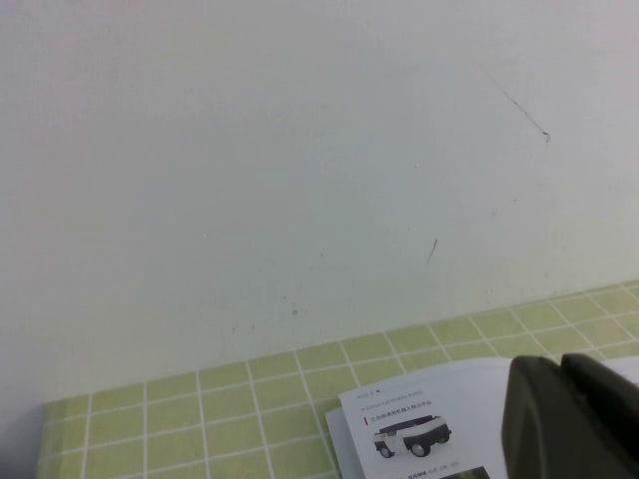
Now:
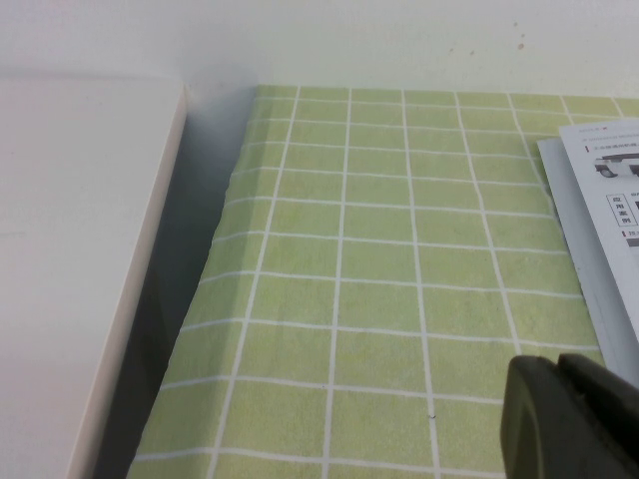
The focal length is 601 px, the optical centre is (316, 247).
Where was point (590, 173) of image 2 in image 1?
[371, 453]
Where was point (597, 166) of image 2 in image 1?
[376, 443]
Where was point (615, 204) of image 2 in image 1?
out of view
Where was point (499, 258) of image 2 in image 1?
out of view
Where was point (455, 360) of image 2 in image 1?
out of view
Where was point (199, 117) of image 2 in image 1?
out of view
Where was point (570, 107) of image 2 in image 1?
[350, 354]
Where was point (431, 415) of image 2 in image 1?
out of view
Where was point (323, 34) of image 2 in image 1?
[106, 345]
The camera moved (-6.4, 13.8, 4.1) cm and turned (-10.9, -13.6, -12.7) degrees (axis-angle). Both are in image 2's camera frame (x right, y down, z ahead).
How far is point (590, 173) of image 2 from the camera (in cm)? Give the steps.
Same point in image 1: (371, 453)
Lens distortion: small
Corrected for the turn = (371, 453) rotated by (10.9, 13.6, 12.7) degrees = (479, 361)
Shift in y = 361 - 173 = 188 px
Pixels from centre = 361 - 247 = 114 px
Depth = (focal length · move down - pixels from centre · move ahead) / shift = (601 · 13.8 - 114 · 4.1) / 188 = (8293.8 - 467.4) / 188 = 7826.4 / 188 = 41.6 cm
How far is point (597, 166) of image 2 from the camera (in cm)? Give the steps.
Same point in image 1: (376, 443)
Lens distortion: small
Corrected for the turn = (376, 443) rotated by (10.9, 13.6, 12.7) degrees = (486, 353)
Shift in y = 353 - 166 = 187 px
Pixels from centre = 353 - 247 = 106 px
Depth = (focal length · move down - pixels from centre · move ahead) / shift = (601 · 13.8 - 106 · 4.1) / 187 = (8293.8 - 434.6) / 187 = 7859.2 / 187 = 42.0 cm
